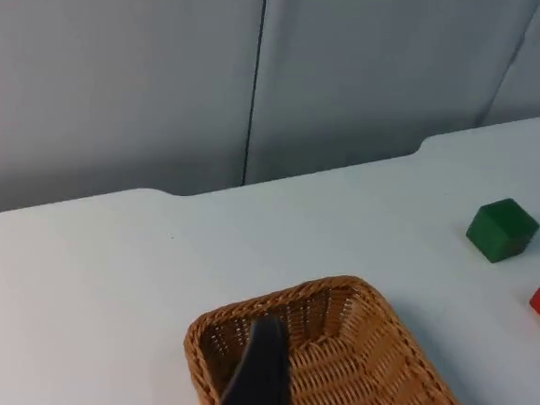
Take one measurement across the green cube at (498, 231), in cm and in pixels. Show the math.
True size ≈ 6.8 cm
Edge pixels: (481, 251), (521, 208)
Size in pixels = √((521 - 481)² + (251 - 208)²) = 59 px
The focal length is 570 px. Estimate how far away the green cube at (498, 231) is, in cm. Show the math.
Depth = focal length × true size / size in pixels = 570 × 6.8 / 59 = 65.7 cm
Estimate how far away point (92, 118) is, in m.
0.684
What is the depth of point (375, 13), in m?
0.704
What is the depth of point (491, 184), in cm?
79.9
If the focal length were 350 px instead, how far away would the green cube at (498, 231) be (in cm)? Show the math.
Depth = focal length × true size / size in pixels = 350 × 6.8 / 59 = 40.3 cm
